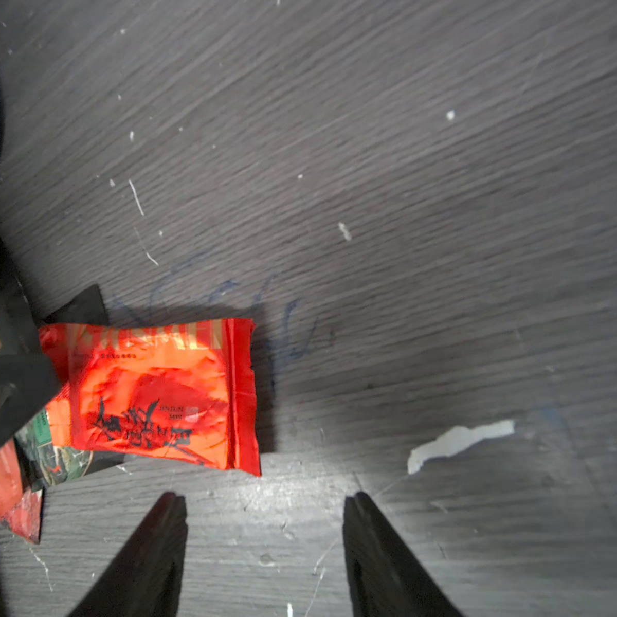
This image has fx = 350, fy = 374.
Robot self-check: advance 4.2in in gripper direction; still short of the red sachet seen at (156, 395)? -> No.
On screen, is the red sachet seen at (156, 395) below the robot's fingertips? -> No.
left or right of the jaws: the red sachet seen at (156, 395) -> Left.
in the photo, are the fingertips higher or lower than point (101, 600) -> Higher.
